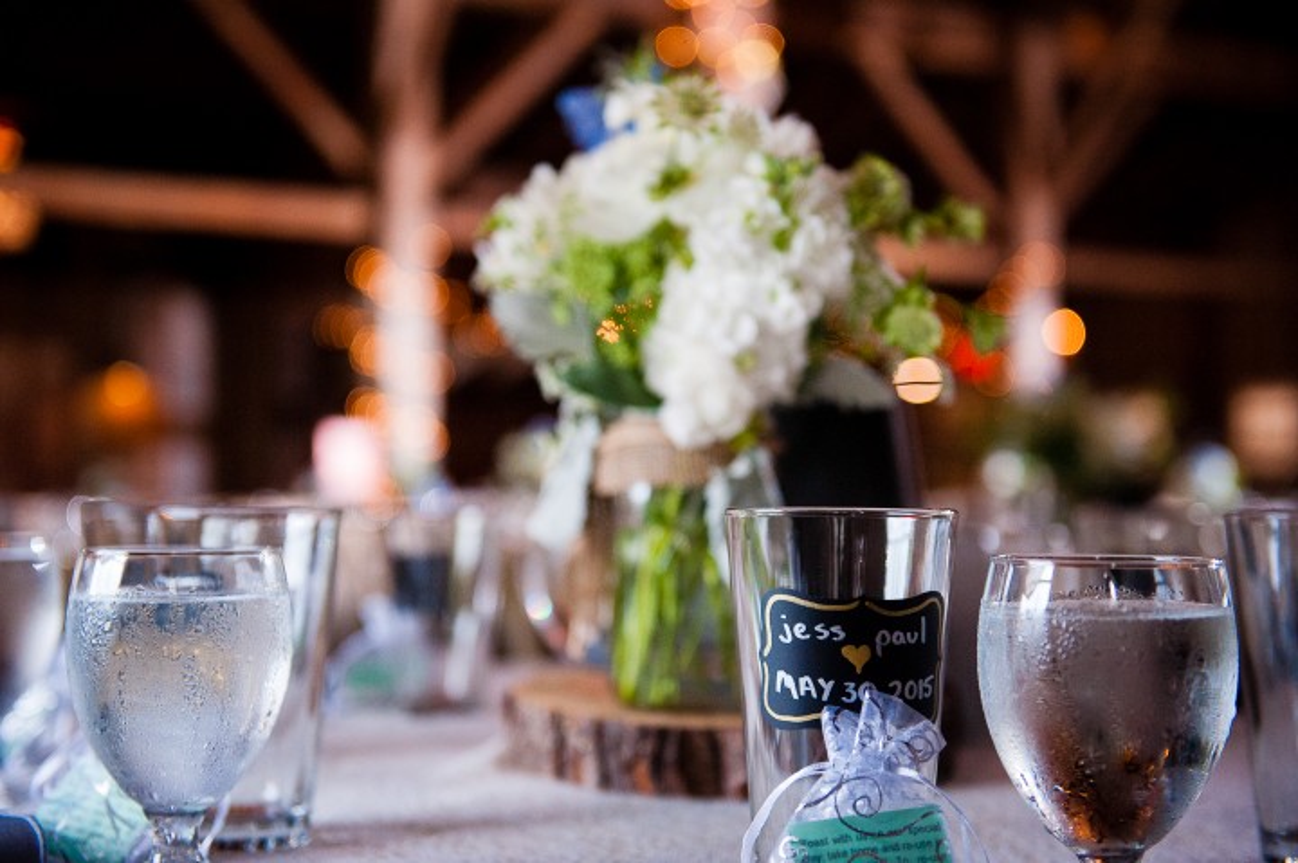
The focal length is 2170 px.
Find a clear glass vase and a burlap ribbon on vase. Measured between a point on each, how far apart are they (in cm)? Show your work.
Clear glass vase: at (680, 586), depth ~ 125.3 cm
Burlap ribbon on vase: at (651, 458), depth ~ 123.2 cm
Gap across the image ~ 7.6 cm
Depth gap = 125.3 - 123.2 = 2.1 cm
Distance = sqrt(gap across the image**2 + depth gap**2) = sqrt(7.6**2 + 2.1**2) = 7.9 cm
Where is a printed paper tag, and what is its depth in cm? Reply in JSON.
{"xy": [848, 654], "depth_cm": 92.9}
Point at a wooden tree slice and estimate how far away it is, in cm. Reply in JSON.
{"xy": [621, 739], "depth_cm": 118.0}
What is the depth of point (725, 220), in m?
1.150
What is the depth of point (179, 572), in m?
0.934
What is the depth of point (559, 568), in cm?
135.7
